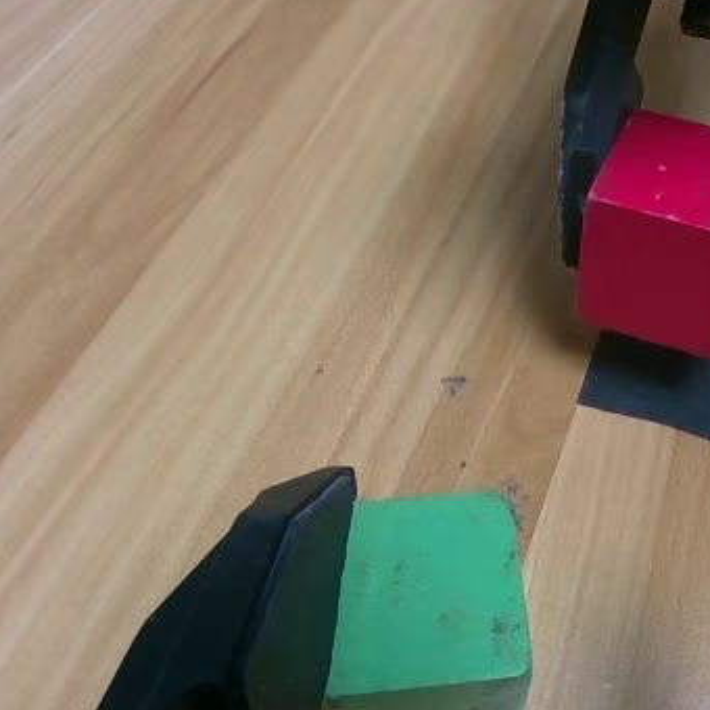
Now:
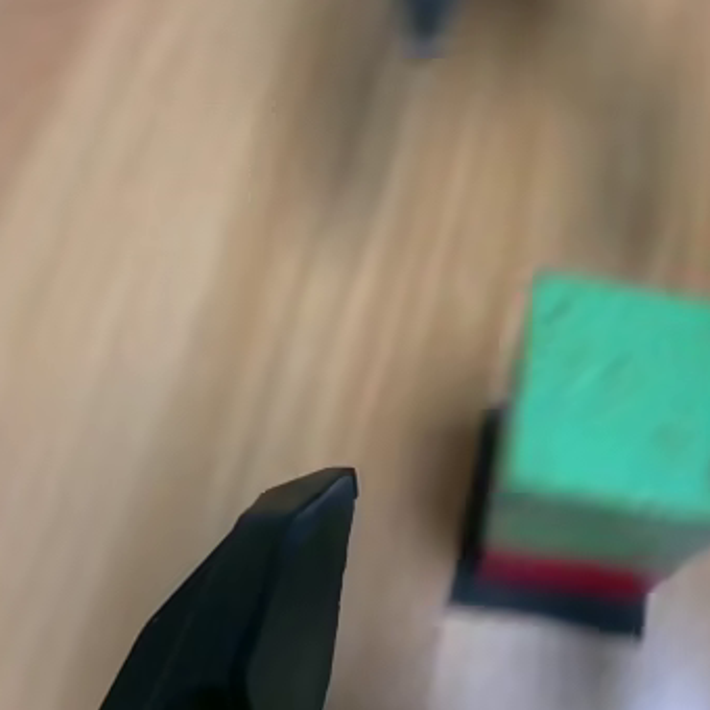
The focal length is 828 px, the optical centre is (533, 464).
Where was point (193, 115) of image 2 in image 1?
[412, 76]
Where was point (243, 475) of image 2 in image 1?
[422, 299]
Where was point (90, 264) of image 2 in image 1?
[325, 159]
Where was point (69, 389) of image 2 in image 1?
[299, 234]
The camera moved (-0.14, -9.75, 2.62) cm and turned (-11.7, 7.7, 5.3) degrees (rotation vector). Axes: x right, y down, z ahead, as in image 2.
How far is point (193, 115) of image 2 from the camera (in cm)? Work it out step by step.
Same point in image 1: (412, 76)
Lens distortion: small
Without the rotation = (412, 76) rotated by (11.7, -7.7, -5.3) degrees = (220, -153)
Parallax in y = -153 - 115 = -268 px
Pixels from centre = -153 - 464 = -617 px
Depth = (focal length · move down - pixels from centre · move ahead) / parallax = (828 · (-9.75) - (-617) · 2.62) / (-268) = (-8073 - (-1616.54)) / (-268) = -6456.46 / (-268) = 24.1 cm
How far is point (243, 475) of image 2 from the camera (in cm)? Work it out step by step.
Same point in image 1: (422, 299)
Lens distortion: small
Without the rotation = (422, 299) rotated by (11.7, -7.7, -5.3) degrees = (270, 123)
Parallax in y = 123 - 475 = -352 px
Pixels from centre = 123 - 464 = -341 px
Depth = (focal length · move down - pixels from centre · move ahead) / parallax = (828 · (-9.75) - (-341) · 2.62) / (-352) = (-8073 - (-893.42)) / (-352) = -7179.58 / (-352) = 20.4 cm
